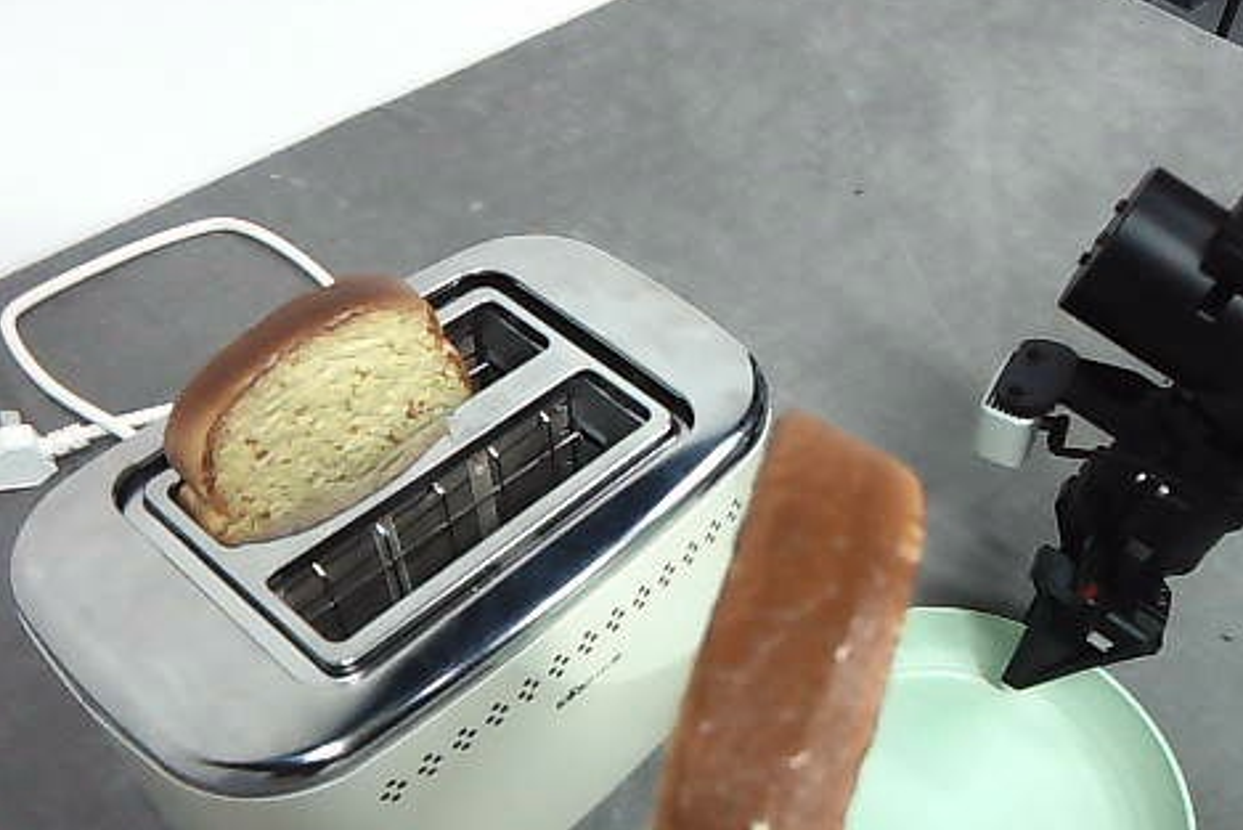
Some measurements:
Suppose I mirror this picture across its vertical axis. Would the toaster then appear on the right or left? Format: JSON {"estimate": "right"}
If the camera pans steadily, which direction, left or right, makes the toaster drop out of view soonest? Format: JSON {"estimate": "right"}
